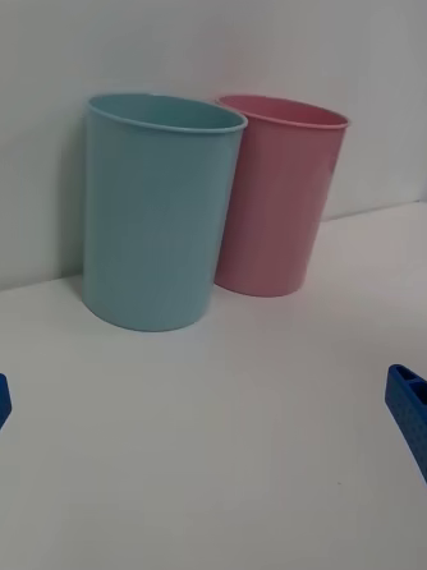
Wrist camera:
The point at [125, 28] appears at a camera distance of fifty-one centimetres.
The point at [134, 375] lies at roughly forty-eight centimetres from the camera.
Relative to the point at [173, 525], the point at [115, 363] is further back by fourteen centimetres.
